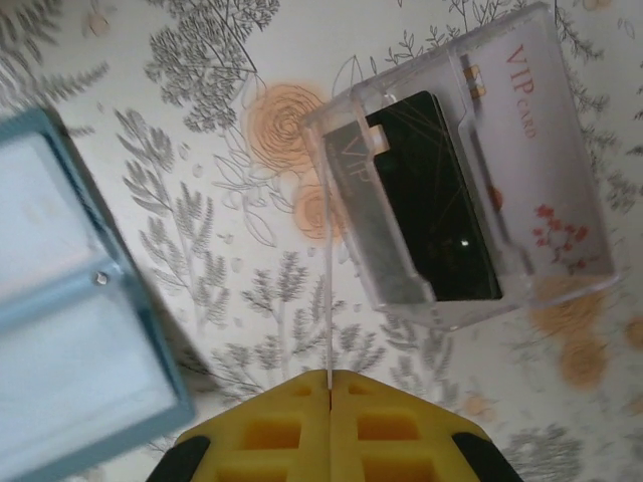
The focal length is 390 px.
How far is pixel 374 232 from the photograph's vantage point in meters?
0.182

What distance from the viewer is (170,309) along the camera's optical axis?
0.626 ft

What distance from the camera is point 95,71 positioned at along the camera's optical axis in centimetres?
16.9

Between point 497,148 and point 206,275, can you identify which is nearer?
point 497,148

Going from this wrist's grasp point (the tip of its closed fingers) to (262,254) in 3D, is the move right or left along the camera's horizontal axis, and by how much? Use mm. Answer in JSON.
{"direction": "left", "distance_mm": 31}

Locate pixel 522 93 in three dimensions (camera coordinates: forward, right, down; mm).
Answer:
(135, 69, -51)

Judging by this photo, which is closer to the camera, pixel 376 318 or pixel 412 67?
pixel 412 67

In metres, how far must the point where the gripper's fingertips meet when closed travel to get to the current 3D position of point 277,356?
0.113

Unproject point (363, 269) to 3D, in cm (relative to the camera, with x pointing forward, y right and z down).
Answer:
(19.8, 1.9, 1.5)

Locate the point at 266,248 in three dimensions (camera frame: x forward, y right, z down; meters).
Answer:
(0.191, -0.028, 0.004)

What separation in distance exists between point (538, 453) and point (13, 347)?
0.280 metres

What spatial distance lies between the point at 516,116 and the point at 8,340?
22.6 cm

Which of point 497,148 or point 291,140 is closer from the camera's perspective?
point 497,148

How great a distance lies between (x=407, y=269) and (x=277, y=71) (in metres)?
0.107

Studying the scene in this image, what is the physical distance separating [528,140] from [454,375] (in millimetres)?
133

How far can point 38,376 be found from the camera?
171 mm

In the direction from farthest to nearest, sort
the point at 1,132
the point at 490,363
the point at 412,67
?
the point at 490,363 → the point at 1,132 → the point at 412,67

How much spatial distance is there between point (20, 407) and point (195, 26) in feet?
0.608

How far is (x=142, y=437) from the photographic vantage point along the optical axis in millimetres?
185

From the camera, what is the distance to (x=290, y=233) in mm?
191

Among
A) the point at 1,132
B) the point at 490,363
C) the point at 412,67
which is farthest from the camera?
the point at 490,363

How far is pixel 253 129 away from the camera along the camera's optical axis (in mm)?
180

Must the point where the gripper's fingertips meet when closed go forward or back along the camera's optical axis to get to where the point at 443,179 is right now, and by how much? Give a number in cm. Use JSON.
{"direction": "forward", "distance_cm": 5.6}

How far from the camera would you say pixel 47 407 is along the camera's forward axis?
0.570 feet

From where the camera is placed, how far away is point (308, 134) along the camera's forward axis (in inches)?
7.23

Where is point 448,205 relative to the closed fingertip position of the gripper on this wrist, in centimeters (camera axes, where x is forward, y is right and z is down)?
(5.9, 4.7, -4.9)

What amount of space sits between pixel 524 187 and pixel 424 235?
0.137 ft
